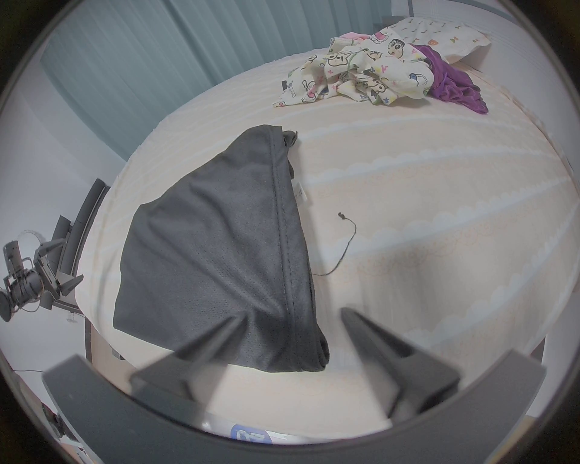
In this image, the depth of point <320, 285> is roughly 10.8 cm.
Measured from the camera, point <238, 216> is 16.3 cm away.
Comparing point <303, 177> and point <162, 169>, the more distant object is point <162, 169>.
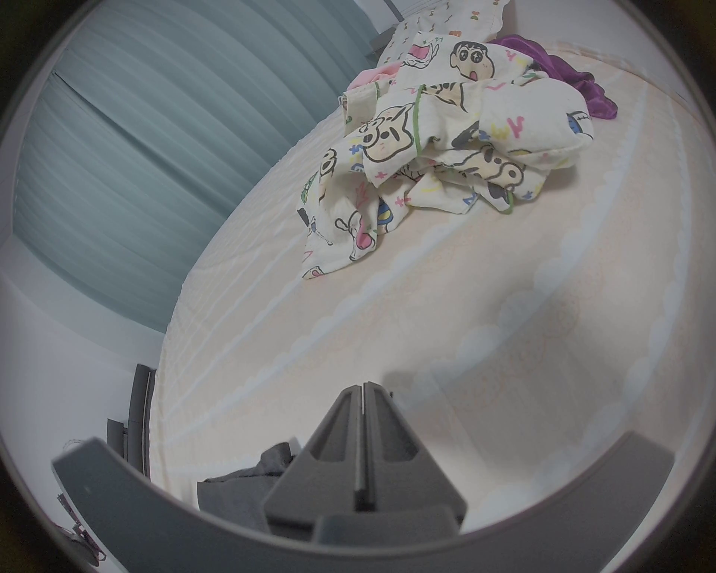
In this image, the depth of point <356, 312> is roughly 14.5 cm.
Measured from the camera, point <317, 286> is 18.4 cm away.
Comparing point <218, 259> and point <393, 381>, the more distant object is point <218, 259>.
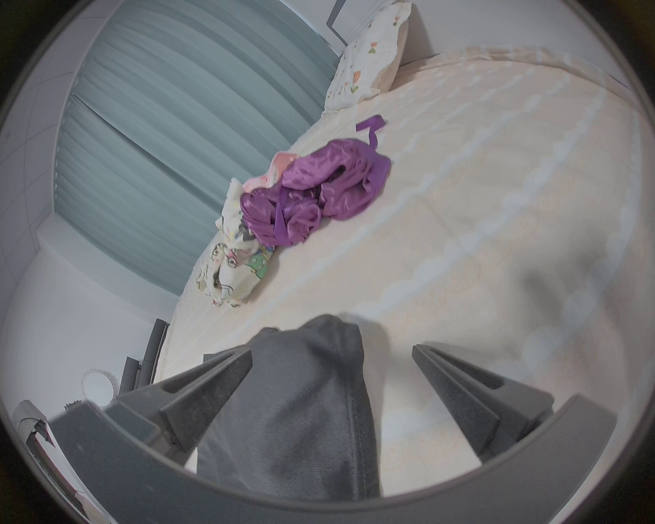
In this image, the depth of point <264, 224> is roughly 22.7 cm.
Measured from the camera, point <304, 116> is 110.0 cm away.
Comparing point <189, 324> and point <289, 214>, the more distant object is point <189, 324>.
